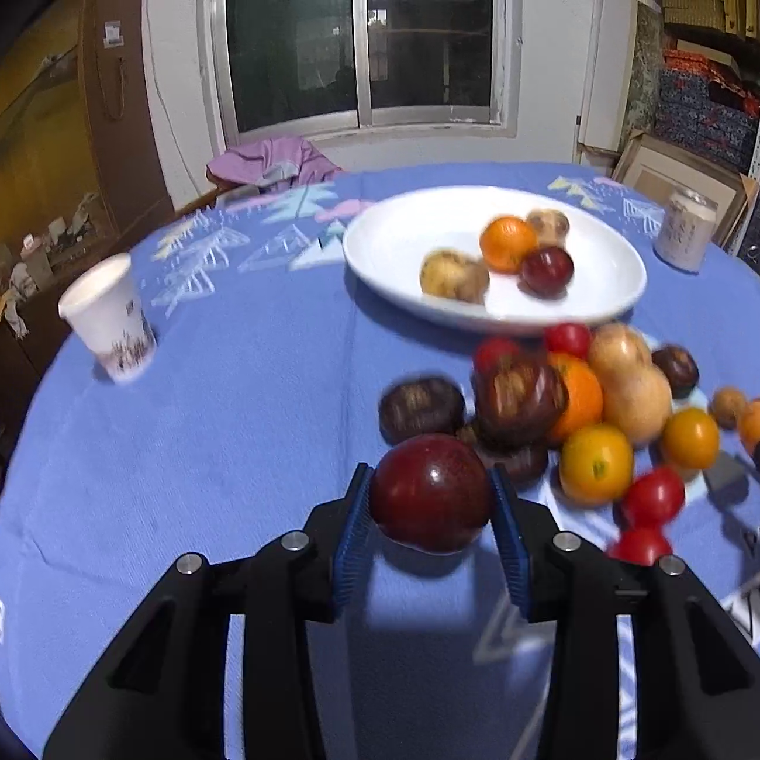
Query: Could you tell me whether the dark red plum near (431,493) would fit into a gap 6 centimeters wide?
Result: Yep.
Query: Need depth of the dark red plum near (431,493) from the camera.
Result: 9.5 centimeters.
